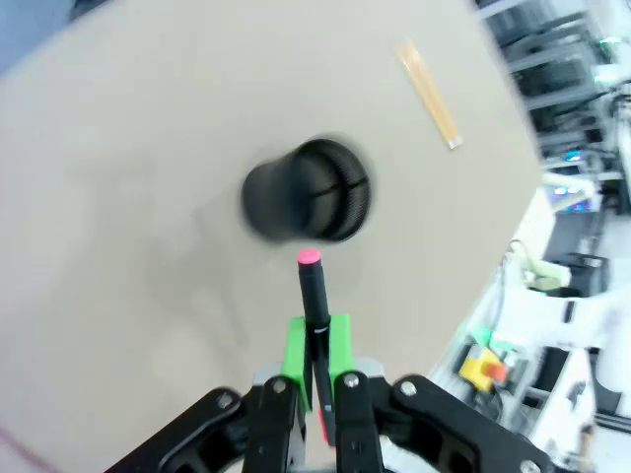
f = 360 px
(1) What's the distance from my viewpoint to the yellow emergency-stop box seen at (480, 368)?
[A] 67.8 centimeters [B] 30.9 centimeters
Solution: [A] 67.8 centimeters
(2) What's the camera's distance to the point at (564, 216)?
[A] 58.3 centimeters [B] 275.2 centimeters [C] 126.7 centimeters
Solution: [B] 275.2 centimeters
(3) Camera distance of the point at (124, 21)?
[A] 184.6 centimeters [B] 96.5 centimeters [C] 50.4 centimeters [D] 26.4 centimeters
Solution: [D] 26.4 centimeters
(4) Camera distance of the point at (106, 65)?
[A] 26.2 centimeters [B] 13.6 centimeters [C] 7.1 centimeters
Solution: [A] 26.2 centimeters
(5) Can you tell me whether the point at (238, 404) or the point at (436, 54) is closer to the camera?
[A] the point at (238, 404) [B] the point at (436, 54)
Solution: [A] the point at (238, 404)
